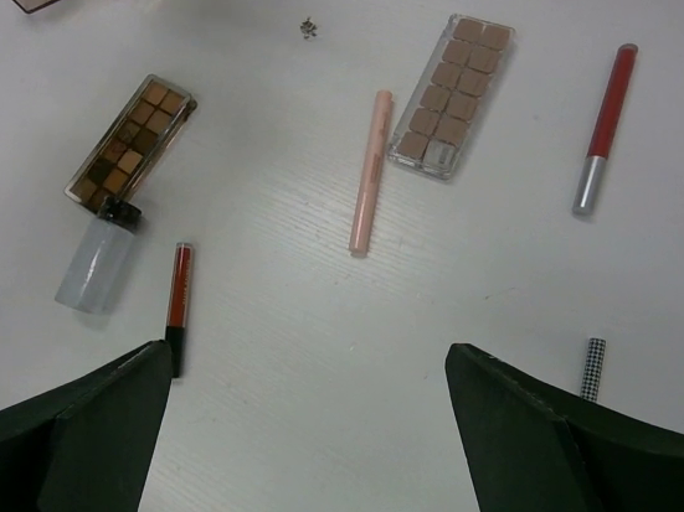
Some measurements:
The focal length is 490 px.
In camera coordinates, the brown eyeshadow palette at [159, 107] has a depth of 41.8 centimetres.
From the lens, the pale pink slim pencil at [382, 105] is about 37.3 centimetres away.
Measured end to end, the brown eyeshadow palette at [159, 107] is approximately 12.8 centimetres.
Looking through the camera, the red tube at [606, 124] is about 33.4 centimetres away.
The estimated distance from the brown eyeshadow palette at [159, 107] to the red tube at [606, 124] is 34.6 centimetres.
